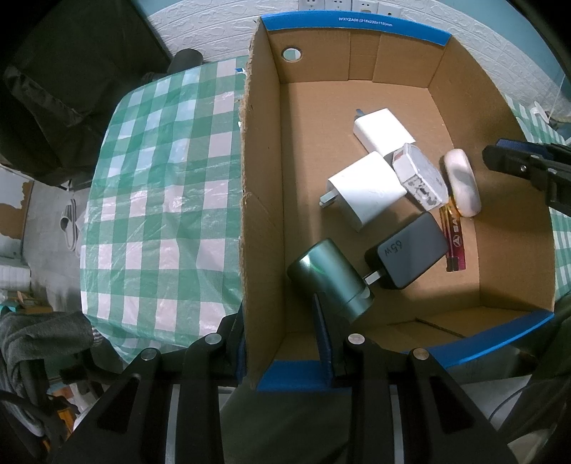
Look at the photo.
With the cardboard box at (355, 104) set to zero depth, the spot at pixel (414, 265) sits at -6.6 centimetres.
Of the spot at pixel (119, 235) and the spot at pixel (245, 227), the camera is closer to the spot at pixel (245, 227).
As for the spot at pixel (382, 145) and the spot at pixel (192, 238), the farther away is the spot at pixel (192, 238).
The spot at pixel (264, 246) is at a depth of 12.5 centimetres.
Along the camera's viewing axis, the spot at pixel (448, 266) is 17.3 centimetres out.
